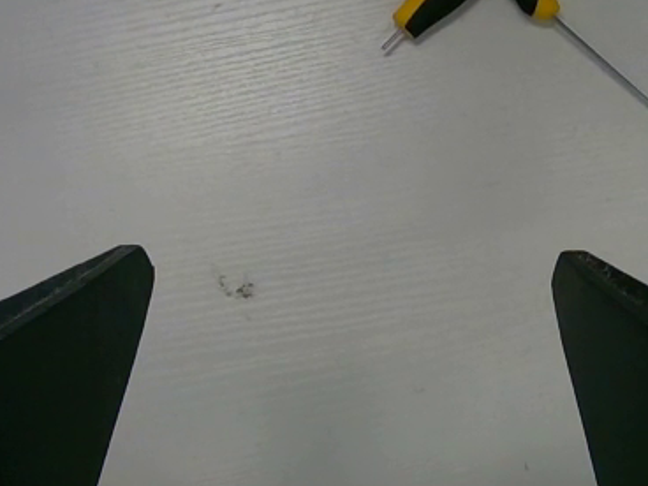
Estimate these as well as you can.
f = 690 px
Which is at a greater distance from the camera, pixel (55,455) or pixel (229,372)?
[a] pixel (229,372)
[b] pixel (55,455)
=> [a]
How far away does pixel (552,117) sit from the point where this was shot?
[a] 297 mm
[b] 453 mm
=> [a]
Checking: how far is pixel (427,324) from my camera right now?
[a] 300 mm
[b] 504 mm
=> [a]
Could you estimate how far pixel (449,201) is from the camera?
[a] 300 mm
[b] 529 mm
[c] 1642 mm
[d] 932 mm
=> [a]
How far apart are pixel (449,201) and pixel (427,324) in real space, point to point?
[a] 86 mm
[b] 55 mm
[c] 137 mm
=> [b]
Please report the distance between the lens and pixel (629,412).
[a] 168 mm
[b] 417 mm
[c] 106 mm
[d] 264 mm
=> [c]
